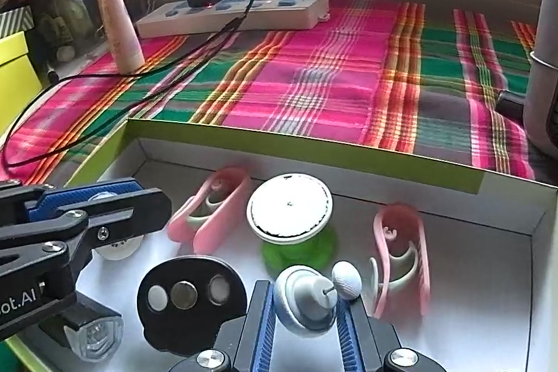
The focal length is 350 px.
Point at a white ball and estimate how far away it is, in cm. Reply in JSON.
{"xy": [347, 280], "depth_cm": 10.5}
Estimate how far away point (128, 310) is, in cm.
14.9
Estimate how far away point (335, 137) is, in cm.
21.2
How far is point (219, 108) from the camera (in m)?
0.249
